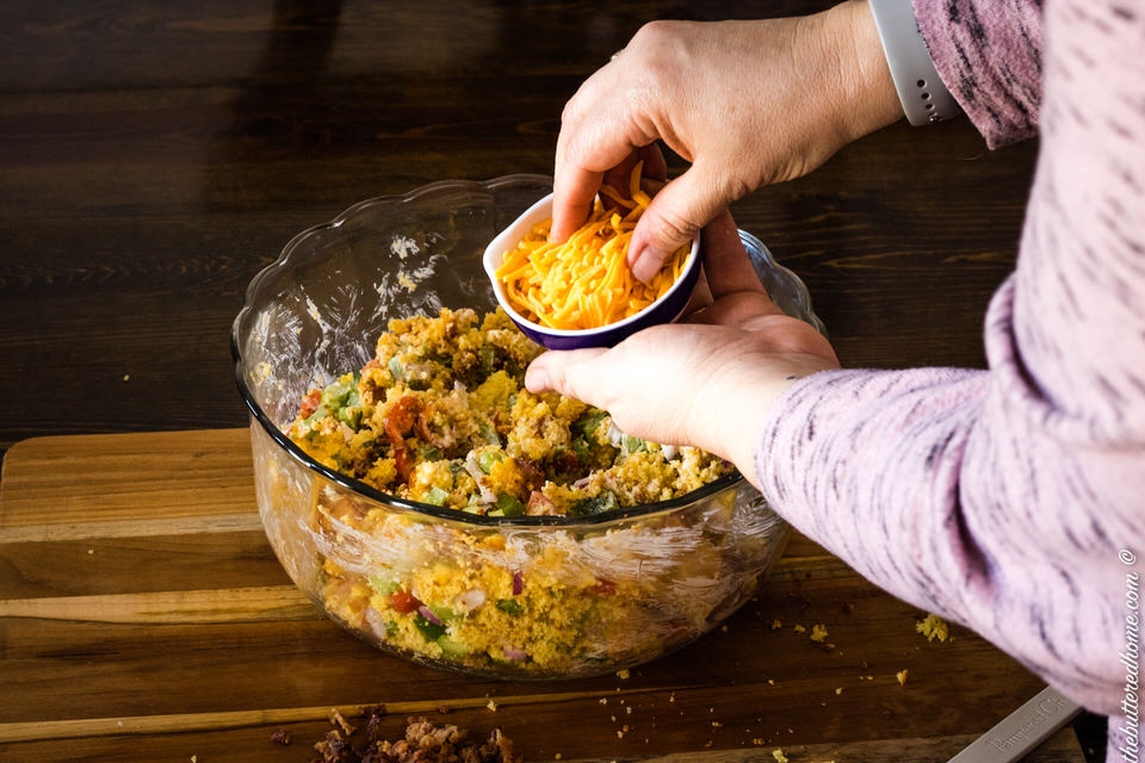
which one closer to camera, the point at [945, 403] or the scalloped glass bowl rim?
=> point at [945, 403]
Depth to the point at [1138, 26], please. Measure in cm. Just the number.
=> 42.2
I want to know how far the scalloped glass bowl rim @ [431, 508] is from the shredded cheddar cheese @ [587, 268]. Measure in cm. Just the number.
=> 14.6
